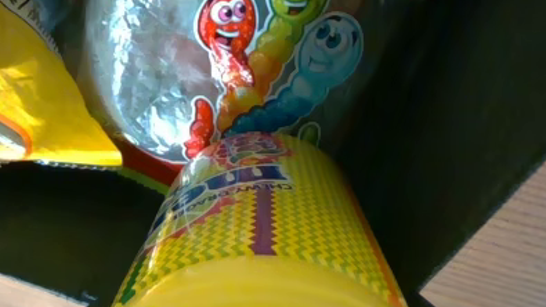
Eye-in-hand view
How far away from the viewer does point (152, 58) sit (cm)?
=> About 11.6 cm from the camera.
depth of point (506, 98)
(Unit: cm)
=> That's 7.7 cm.
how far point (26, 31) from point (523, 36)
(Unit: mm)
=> I'd say 114 mm.
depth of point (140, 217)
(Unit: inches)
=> Estimated at 6.2 in.
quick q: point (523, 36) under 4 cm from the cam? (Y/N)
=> N
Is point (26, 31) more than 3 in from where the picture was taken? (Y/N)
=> Y
